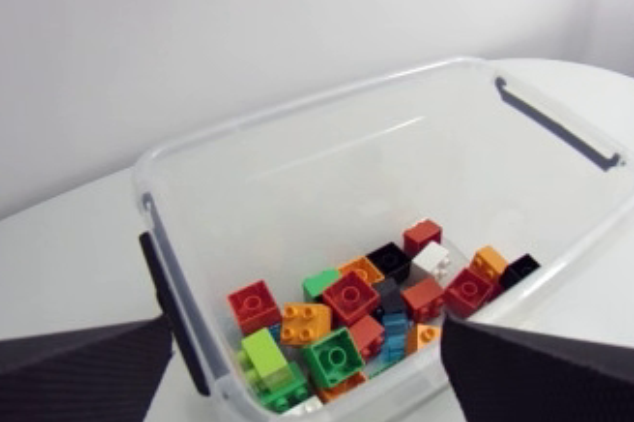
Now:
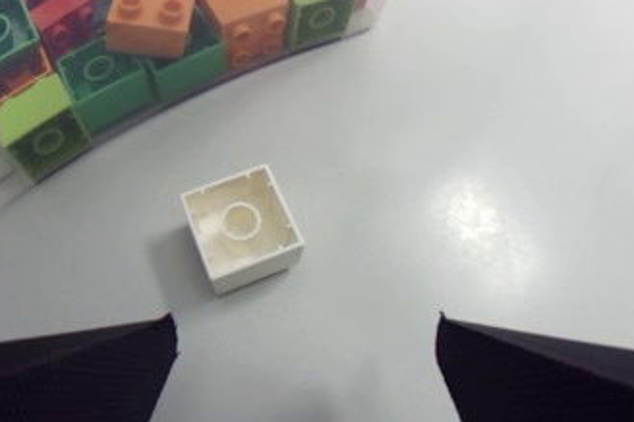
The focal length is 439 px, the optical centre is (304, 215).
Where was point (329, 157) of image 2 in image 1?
hidden
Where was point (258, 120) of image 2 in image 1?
hidden
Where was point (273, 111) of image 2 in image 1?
hidden
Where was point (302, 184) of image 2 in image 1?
hidden
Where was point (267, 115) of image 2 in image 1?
hidden
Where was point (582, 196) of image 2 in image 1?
out of view
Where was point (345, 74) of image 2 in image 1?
hidden
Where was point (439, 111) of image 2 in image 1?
hidden
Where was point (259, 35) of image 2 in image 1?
hidden
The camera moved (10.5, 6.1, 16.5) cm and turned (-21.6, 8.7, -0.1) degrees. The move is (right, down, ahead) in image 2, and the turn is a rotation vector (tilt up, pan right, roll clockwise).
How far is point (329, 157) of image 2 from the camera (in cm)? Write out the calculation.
In image 1: hidden, so can't triangulate
Depth ≈ 17.8 cm
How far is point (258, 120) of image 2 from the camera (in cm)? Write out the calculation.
In image 1: hidden, so can't triangulate
Depth ≈ 18.2 cm
